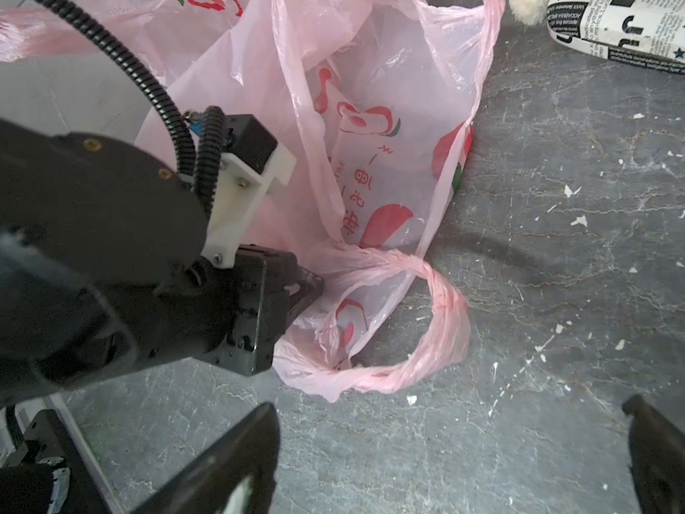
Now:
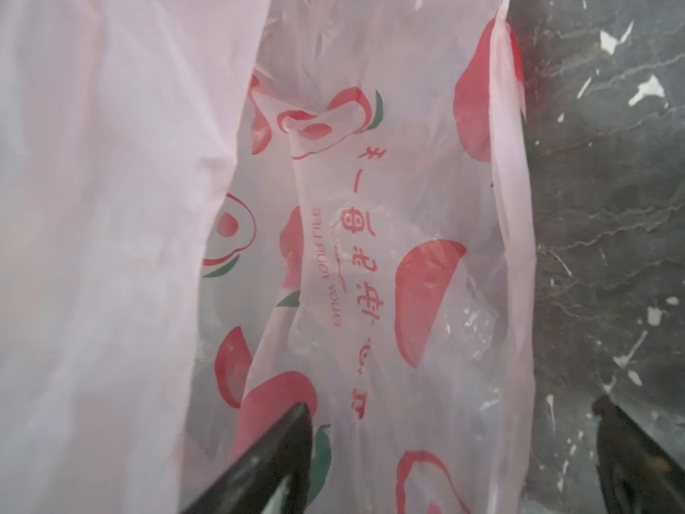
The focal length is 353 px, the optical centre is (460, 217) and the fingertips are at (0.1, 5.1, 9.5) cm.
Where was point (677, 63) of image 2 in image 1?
[595, 213]
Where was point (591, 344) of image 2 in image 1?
[525, 337]
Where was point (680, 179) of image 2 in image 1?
[584, 266]
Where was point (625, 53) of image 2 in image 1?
[574, 200]
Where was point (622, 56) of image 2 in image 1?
[573, 200]
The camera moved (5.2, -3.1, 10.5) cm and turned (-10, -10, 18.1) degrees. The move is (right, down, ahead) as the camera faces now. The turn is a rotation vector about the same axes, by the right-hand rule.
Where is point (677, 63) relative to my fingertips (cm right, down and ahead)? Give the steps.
Match in image 1: (595, 213)
Lens distortion: small, but non-square pixels can throw off triangulation
Depth by eye ≈ 12.0 cm
Right of the camera ≈ 7.4 cm
Down from the camera ≈ -4.9 cm
From the fingertips = (right, down, depth) - fingertips = (7.4, -4.9, 12.0) - (0.1, 5.1, 9.5) = (7.3, -10.0, 2.5) cm
If I closed now, would that point be between the fingertips? no
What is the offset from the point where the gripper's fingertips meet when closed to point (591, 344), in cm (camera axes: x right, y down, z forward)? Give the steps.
Match in image 1: (525, 337)
Lens distortion: small
Corrected for the turn = (525, 337) rotated by (10, 10, -18.1) degrees = (613, 241)
Shift in y = 241 - 344 = -103 px
Pixels from centre = 241 - 217 = 24 px
Depth = (focal length · move down - pixels from centre · move ahead) / shift = (353 · (-3.1) - 24 · 10.5) / (-103) = (-1094.3 - 252) / (-103) = -1346.3 / (-103) = 13.1 cm
Right of the camera ≈ 4.8 cm
Down from the camera ≈ 4.3 cm
From the fingertips = (right, down, depth) - fingertips = (4.8, 4.3, 13.1) - (0.1, 5.1, 9.5) = (4.7, -0.8, 3.6) cm
If I closed now, would that point be between the fingertips? no
